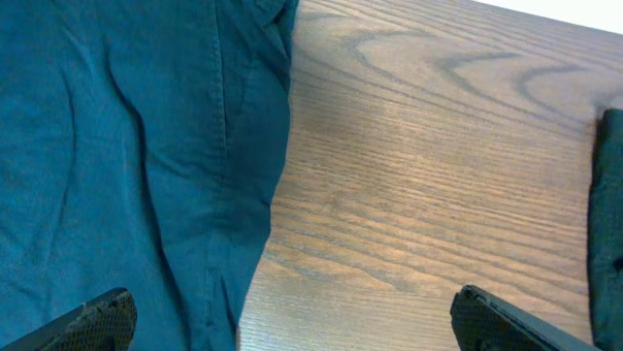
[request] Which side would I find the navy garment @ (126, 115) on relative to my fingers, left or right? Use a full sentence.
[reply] Compared with the jaws, the navy garment @ (126, 115) is off to the left.
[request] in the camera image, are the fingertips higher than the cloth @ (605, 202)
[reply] No.
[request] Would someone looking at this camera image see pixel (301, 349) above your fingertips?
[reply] No.
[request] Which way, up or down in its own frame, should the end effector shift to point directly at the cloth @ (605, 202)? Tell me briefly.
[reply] The gripper should go down.
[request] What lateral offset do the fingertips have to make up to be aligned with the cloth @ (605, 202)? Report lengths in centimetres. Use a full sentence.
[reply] The left-right offset of the cloth @ (605, 202) with respect to the end effector is 33.7 cm right.
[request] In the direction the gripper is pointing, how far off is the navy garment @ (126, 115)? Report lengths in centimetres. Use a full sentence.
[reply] The axial distance from the jaws to the navy garment @ (126, 115) is 17.2 cm.
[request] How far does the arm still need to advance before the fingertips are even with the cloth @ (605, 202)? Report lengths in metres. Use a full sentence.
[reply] The along-axis distance from the fingertips to the cloth @ (605, 202) works out to 0.246 m.
